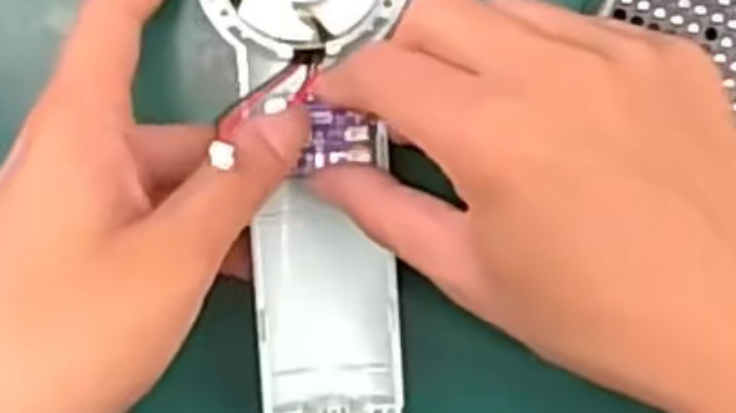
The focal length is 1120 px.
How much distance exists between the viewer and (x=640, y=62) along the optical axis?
0.277 metres

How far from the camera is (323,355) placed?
356 millimetres

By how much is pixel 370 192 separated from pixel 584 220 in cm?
7.4

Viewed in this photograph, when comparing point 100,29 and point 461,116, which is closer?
point 461,116

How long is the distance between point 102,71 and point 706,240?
0.164 m

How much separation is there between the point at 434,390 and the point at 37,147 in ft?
0.516

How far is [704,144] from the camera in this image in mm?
279

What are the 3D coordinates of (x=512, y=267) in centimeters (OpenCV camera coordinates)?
(3.6, 1.5, 27.8)

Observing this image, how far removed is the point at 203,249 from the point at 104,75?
54 mm

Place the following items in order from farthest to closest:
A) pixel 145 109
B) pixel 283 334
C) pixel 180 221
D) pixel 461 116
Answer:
pixel 145 109 → pixel 283 334 → pixel 180 221 → pixel 461 116

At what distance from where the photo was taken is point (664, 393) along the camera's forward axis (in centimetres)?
28.0

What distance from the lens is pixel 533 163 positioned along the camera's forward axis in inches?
10.41

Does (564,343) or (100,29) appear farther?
(100,29)

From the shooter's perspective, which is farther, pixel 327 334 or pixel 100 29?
pixel 327 334

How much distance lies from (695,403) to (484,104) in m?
0.093

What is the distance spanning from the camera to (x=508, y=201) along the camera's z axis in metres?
0.267

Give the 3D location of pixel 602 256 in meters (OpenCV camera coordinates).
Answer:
(0.057, 0.012, 0.270)

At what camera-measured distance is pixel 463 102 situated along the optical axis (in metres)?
0.265

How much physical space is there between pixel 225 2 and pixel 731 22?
161mm

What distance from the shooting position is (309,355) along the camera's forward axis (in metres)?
0.356

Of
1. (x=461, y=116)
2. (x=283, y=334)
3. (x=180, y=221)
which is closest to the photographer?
(x=461, y=116)

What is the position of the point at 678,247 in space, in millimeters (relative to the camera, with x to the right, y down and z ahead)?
(76, 10, 270)

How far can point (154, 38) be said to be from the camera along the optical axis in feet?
1.296
